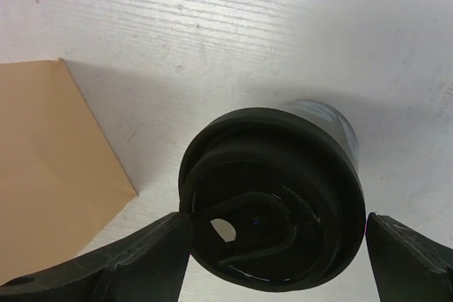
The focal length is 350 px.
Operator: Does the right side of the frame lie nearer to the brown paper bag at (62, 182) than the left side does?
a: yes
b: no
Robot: b: no
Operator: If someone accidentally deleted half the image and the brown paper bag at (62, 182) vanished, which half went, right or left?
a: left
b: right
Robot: a: left
